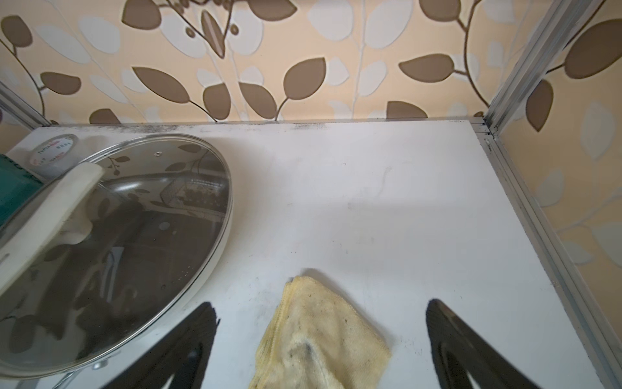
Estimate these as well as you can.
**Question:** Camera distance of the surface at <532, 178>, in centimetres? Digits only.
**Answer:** 38.6

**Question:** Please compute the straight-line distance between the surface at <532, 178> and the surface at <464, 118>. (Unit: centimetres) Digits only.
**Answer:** 18.9

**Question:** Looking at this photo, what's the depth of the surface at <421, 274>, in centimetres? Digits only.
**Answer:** 31.1

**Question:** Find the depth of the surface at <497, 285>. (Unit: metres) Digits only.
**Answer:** 0.297

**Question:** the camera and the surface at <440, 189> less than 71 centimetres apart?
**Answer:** Yep

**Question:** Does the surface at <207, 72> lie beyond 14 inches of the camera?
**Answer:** Yep

